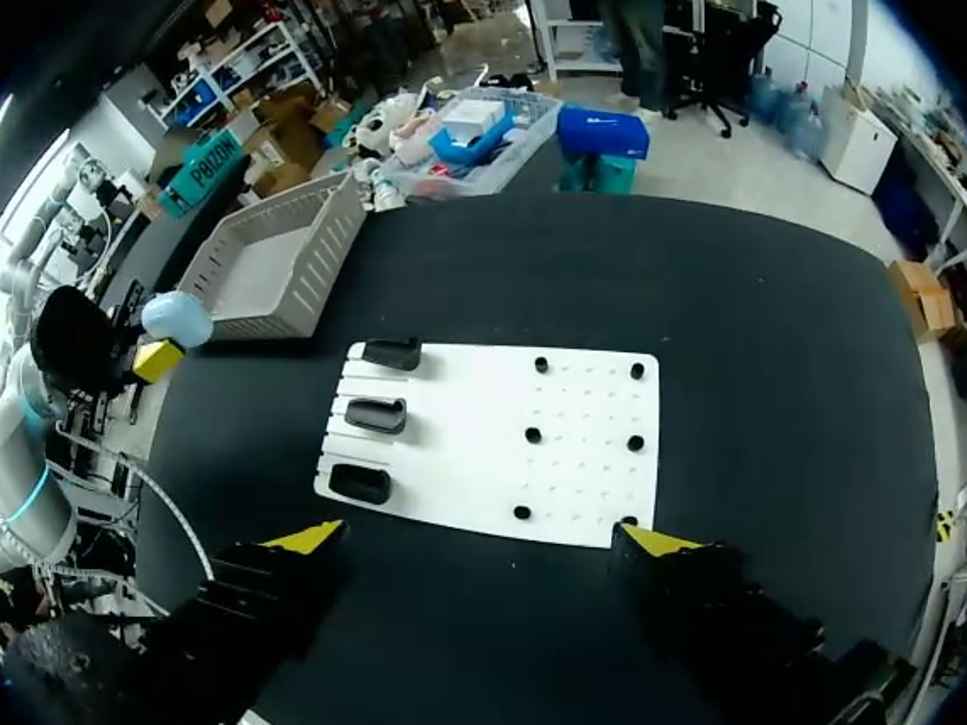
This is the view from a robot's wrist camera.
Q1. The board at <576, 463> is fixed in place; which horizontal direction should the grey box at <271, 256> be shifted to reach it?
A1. right

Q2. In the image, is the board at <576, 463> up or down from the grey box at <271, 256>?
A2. down

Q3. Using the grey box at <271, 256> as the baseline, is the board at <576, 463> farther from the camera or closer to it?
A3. closer

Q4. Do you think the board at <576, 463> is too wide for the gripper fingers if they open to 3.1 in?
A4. yes

